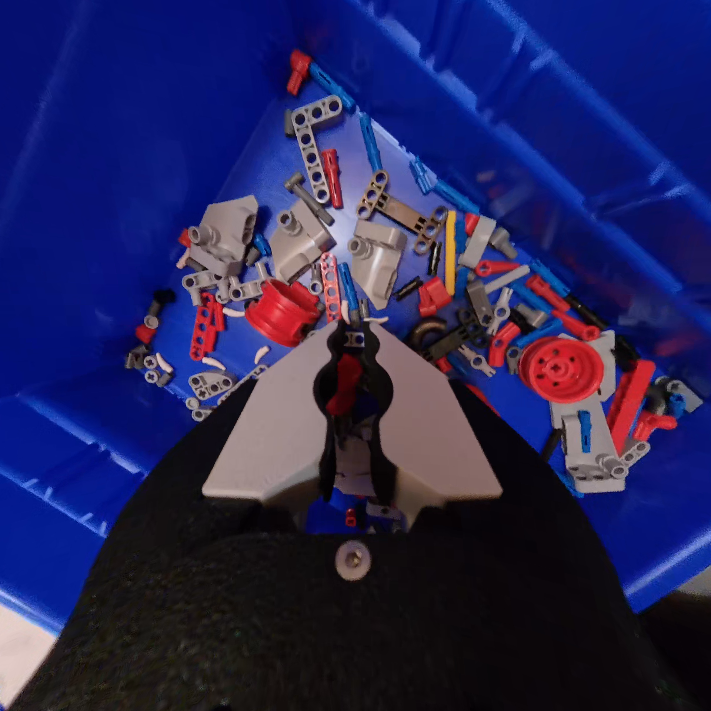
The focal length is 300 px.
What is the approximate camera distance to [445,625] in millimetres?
43

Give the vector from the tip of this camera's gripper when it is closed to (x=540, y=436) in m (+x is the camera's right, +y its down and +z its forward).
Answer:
(0.105, 0.061, 0.017)

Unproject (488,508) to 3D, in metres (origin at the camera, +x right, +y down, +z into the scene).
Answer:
(0.028, 0.032, 0.062)

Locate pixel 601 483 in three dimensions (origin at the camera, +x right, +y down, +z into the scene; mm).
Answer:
(129, 67, 157)

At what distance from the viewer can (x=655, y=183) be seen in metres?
0.075

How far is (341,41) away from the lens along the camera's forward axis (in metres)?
0.108

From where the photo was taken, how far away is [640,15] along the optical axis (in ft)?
0.177

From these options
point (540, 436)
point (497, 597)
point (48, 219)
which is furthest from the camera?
point (540, 436)

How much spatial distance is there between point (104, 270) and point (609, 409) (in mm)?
256

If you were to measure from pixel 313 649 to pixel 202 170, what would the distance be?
16.4 centimetres

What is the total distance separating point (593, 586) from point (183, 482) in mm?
81

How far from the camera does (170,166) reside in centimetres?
11.9

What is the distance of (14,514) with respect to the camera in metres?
0.102

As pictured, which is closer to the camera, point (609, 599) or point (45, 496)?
point (609, 599)

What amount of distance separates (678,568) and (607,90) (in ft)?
0.605

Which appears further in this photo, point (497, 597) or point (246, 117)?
point (246, 117)

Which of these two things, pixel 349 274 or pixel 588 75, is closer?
pixel 588 75

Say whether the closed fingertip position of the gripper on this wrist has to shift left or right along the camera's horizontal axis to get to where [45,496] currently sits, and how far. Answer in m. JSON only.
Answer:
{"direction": "left", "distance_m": 0.114}

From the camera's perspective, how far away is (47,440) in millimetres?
123

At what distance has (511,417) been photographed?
0.168 metres

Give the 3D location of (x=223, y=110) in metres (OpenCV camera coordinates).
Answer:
(-0.054, -0.099, 0.121)

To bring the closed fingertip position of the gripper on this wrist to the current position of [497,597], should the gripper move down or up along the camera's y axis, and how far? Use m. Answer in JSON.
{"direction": "down", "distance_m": 0.052}

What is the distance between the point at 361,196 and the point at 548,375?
12.6 cm

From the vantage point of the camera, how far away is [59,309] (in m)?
0.120

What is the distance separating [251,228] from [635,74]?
13.6 centimetres

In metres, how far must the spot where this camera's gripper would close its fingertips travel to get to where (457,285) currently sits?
0.054

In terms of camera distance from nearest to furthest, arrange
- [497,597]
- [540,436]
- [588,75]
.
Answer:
[497,597], [588,75], [540,436]
